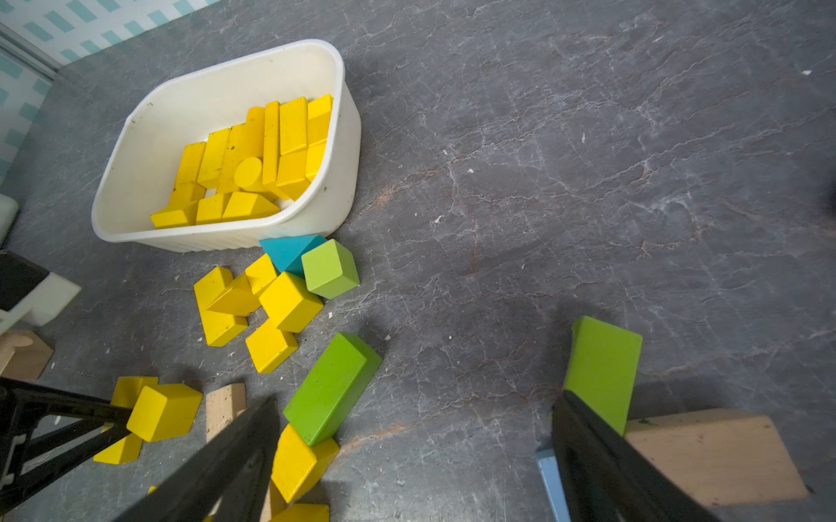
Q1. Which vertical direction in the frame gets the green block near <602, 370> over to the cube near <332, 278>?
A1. up

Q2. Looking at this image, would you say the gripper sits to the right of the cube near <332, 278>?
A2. yes

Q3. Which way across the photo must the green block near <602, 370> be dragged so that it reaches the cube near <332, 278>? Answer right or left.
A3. left

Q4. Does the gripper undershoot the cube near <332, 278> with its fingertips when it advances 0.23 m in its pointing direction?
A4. no

